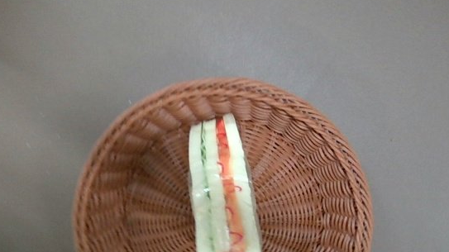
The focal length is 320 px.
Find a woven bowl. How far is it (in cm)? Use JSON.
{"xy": [132, 216], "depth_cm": 35.4}
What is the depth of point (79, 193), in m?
0.31
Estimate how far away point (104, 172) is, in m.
0.32
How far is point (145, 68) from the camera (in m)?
0.34
